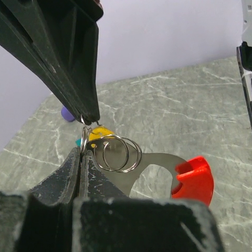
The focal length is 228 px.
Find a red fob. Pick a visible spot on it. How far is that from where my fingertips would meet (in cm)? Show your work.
Where the fingertips would meet: at (83, 154), depth ≈ 14.9 cm
Red fob: at (194, 178), depth ≈ 15.0 cm
Forward = object depth - fingertip depth = 15.0 - 14.9 = 0.1 cm
Right of the fingertips ≈ 7.3 cm
Down from the fingertips ≈ 1.7 cm
Straight-line distance = √(forward² + right² + down²) = √(0.1² + 7.3² + 1.7²) = 7.5 cm
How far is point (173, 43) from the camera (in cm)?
71.0
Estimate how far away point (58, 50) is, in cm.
14.0
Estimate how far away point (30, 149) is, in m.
0.699
